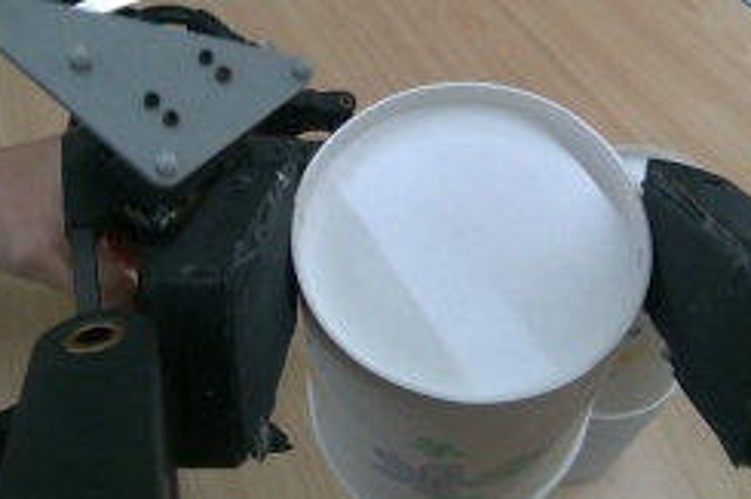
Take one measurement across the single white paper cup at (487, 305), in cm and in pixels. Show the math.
Actual span ≈ 4.4 cm
Opposite edges: (309, 325), (644, 289)
Span in the image = √((644 - 309)² + (325 - 289)²) = 337 px
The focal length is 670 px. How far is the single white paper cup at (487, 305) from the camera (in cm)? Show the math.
Depth = focal length × actual span / span in the image = 670 × 4.4 / 337 = 8.7 cm
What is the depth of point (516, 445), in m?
0.091
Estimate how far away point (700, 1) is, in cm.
52.2
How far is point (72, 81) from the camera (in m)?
0.183
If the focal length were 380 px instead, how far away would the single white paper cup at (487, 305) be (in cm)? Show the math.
Depth = focal length × actual span / span in the image = 380 × 4.4 / 337 = 5.0 cm
